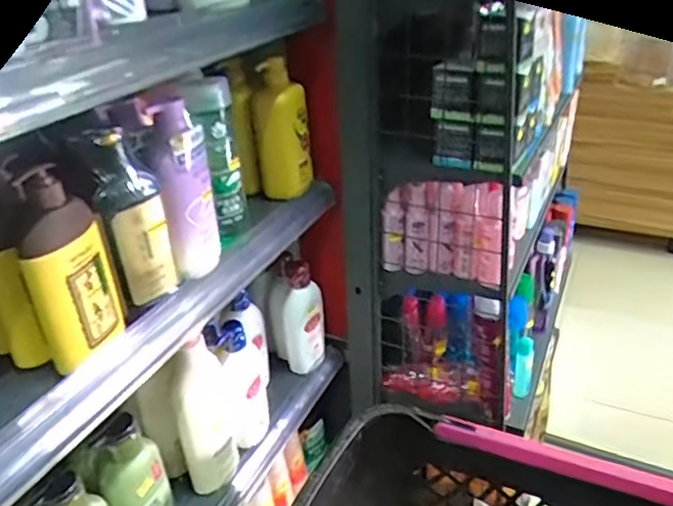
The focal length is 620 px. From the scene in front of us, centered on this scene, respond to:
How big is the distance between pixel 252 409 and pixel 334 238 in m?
0.296

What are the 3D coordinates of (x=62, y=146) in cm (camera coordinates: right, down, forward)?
(-26.2, -10.1, 59.3)

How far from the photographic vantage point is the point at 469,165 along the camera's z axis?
871mm

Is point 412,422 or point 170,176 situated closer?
point 170,176

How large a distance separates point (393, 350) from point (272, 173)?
415 millimetres

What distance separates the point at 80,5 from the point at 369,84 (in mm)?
412

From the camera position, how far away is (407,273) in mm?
1014

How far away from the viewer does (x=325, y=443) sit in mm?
1192

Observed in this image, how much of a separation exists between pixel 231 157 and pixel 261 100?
14.5cm

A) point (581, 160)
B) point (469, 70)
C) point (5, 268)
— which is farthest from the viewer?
point (581, 160)

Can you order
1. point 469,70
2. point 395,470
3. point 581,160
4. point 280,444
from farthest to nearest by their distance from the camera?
point 581,160, point 280,444, point 395,470, point 469,70

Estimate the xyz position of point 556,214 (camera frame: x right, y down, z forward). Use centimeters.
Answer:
(48.3, -8.4, 135.6)

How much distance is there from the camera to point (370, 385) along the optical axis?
114.2cm

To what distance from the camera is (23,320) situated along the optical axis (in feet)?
1.890

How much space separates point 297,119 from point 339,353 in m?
0.455

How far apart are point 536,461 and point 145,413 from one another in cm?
51.8

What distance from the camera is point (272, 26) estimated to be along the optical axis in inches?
29.68

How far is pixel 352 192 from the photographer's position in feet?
3.123

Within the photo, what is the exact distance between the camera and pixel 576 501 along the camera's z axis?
79.9cm

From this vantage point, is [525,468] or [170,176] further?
[525,468]

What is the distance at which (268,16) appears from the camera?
755 mm

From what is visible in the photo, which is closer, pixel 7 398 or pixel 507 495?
pixel 7 398

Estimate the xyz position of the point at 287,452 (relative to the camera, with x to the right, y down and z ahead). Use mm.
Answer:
(-87, 358, 1114)
